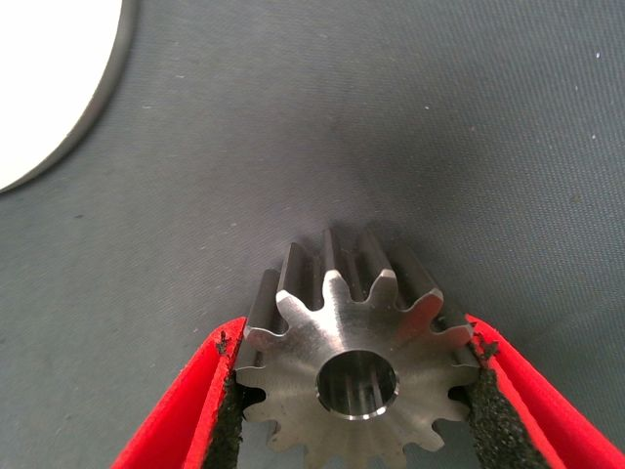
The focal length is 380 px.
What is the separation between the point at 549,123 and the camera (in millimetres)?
98

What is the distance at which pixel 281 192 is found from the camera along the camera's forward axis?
0.102 m

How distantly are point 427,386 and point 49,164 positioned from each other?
0.349ft

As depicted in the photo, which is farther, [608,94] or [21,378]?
[21,378]

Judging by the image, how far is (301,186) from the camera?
0.101 meters

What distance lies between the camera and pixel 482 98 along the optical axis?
0.096 meters

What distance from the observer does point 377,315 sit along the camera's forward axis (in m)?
0.071

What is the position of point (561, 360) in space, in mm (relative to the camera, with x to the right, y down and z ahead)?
(75, 41, 115)

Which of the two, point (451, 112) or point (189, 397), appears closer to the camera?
point (189, 397)

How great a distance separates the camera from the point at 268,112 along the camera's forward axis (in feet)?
0.315

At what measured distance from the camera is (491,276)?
0.108 metres

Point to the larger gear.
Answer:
[357, 353]

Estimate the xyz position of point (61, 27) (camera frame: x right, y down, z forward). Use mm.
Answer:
(-60, -47, 86)

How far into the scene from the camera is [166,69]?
0.093 meters

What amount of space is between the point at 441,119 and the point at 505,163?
2.1 cm

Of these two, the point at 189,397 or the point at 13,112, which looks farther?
the point at 13,112

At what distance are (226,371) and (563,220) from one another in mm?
98

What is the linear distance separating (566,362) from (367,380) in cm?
7.7
